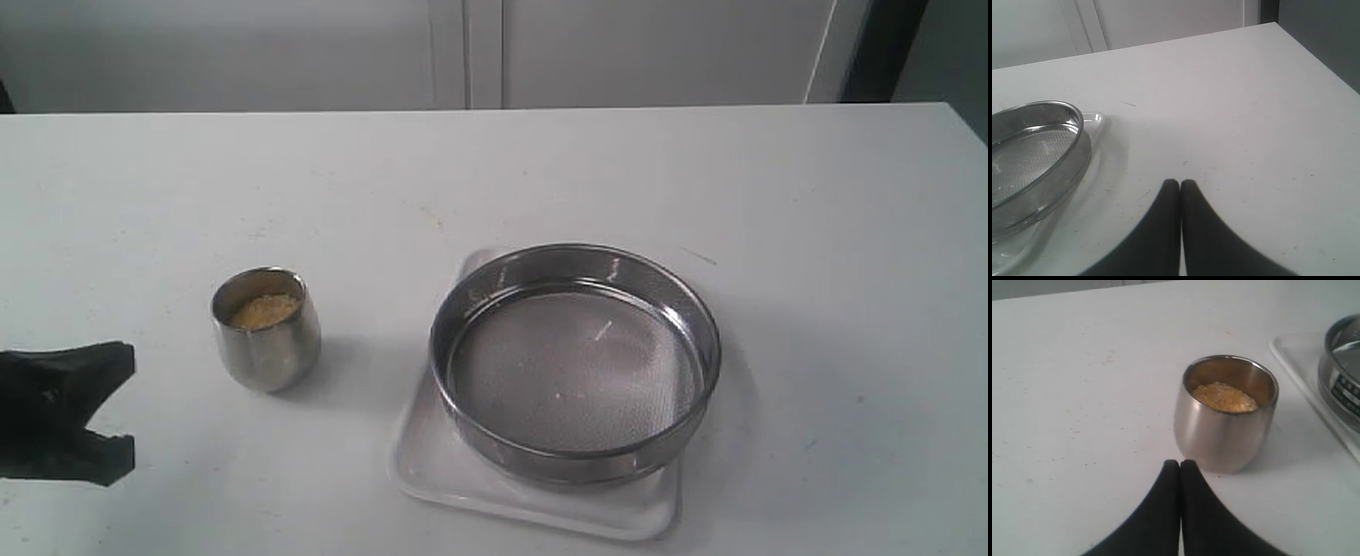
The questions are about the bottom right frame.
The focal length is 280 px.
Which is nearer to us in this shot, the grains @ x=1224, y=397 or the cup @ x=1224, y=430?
the cup
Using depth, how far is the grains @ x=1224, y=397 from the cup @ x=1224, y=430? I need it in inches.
1.8 in
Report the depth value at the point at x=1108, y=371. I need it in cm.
33.1 cm
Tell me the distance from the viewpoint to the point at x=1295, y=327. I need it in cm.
42.5 cm
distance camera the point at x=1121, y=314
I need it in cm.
44.0 cm
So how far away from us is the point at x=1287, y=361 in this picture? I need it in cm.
34.6 cm
